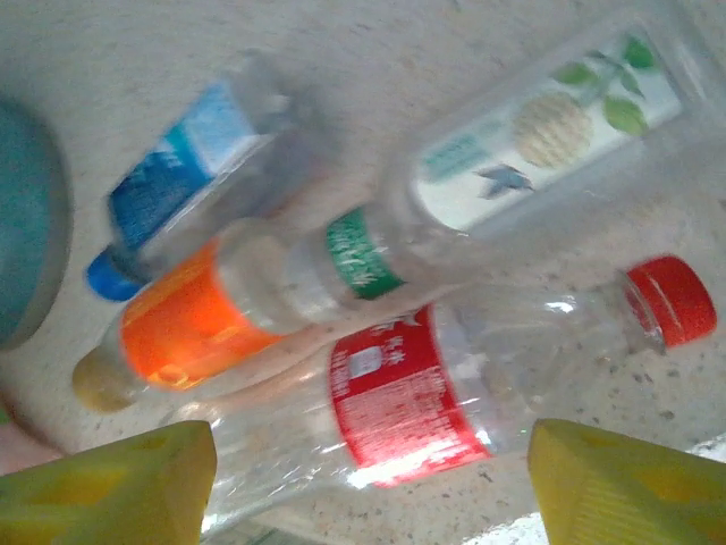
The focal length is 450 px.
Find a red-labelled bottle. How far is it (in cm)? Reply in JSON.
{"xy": [397, 397], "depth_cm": 15.0}
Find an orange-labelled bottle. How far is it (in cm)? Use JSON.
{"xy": [183, 324], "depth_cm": 19.5}
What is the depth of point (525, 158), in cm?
13.4
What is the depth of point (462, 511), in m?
0.198
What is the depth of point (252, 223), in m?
0.201
